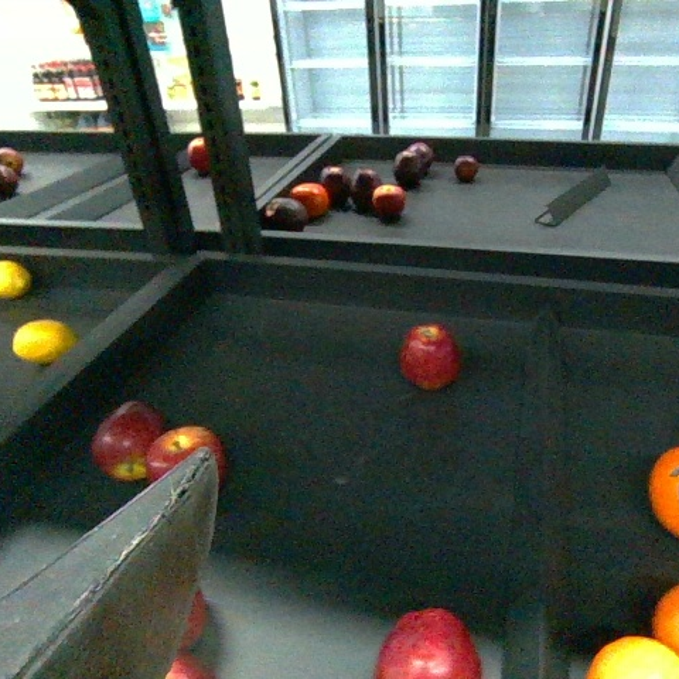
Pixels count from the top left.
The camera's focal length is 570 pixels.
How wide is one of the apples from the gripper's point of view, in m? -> 0.081m
